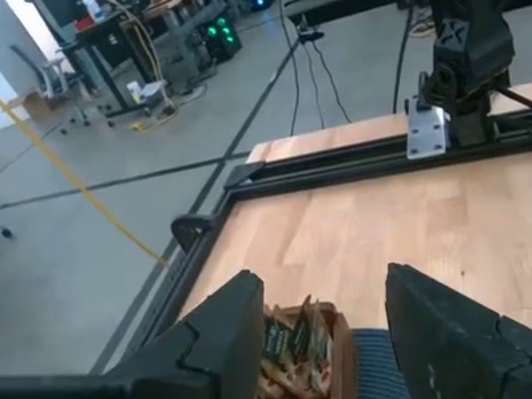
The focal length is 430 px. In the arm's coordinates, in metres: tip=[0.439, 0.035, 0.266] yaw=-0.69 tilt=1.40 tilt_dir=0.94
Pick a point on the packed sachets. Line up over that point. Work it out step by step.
Packed sachets: pixel (297, 344)
Spot straight below the gripper: below the image
Offset right in the image ≈ -0.068 m
Offset up in the image ≈ 0.156 m
Image right, in the arm's axes = (cos(yaw), sin(yaw)) = (cos(-0.69), sin(-0.69)) = (0.771, -0.637)
Image up, in the arm's axes = (-sin(yaw), cos(yaw)) = (0.637, 0.771)
Move = offset right · image right + offset up · image up = -0.068 · (0.771, -0.637) + 0.156 · (0.637, 0.771) = (0.047, 0.164) m
Goal = tip + move = (0.439, 0.035) + (0.047, 0.164) = (0.486, 0.199) m
Distance to move = √(0.047² + 0.164²) = 0.171 m
Lined up already (within 0.02 m)? 0.171 ≥ 0.02, so no
